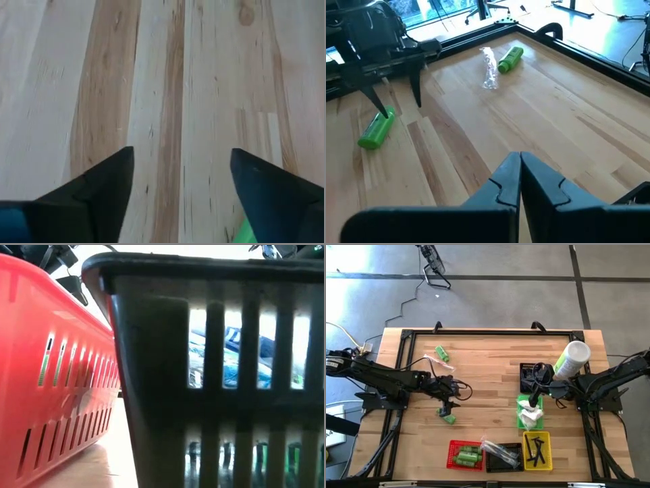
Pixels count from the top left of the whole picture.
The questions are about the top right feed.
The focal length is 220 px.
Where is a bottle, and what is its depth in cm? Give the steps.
Location: (374, 130)
Edges: (370, 122), (387, 134)
Apparent size = sqrt((387 - 370)^2 + (134 - 122)^2) = 21 px
Actual size: about 3.9 cm
Depth = focal length * actual size / apparent size = 220 * 3.9 / 21 = 40.9 cm
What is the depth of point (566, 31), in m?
2.681
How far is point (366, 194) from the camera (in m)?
0.325
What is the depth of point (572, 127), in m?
0.371
